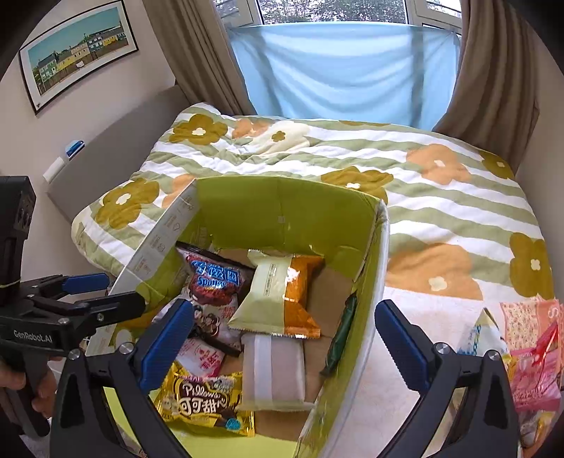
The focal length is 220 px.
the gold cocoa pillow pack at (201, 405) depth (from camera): 155 mm.
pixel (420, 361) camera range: 62 mm.
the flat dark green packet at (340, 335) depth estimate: 181 mm.
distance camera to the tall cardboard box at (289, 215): 269 mm.
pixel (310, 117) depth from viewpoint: 1155 mm.
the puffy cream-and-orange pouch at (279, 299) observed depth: 220 mm.
